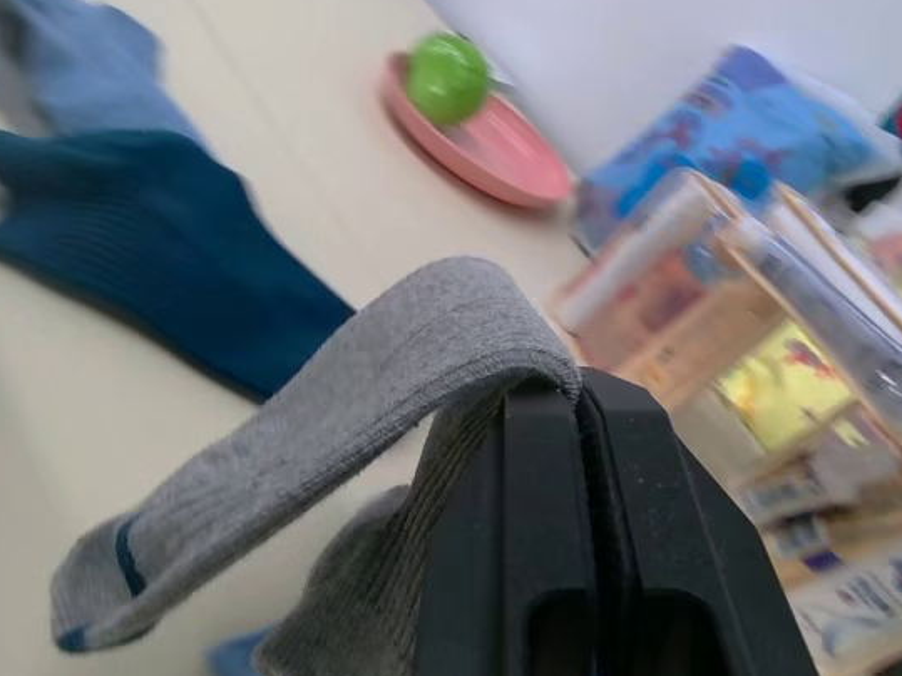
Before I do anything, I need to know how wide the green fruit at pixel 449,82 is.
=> 6.7 centimeters
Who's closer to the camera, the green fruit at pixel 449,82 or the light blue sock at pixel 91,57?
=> the light blue sock
